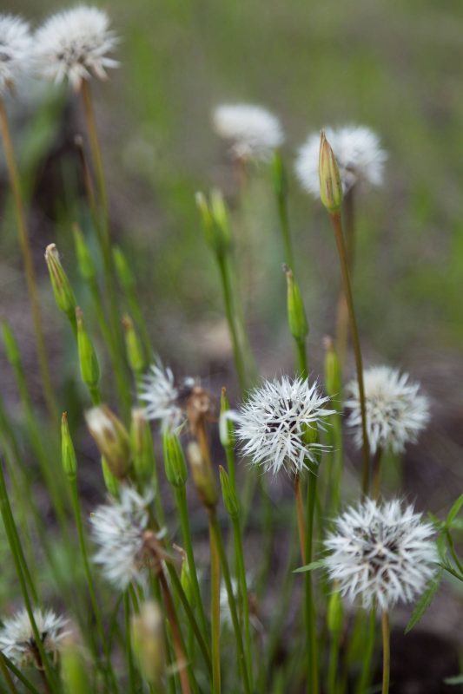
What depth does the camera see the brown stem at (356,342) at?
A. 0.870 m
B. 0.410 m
B.
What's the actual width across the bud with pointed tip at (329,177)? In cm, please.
0.7 cm
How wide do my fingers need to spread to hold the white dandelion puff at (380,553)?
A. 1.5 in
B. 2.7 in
A.
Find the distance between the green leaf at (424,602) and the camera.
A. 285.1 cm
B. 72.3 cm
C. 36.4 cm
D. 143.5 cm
C.
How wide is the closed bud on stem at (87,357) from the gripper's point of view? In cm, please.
0.6 cm
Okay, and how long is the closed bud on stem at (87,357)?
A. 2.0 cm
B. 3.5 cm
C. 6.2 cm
B.
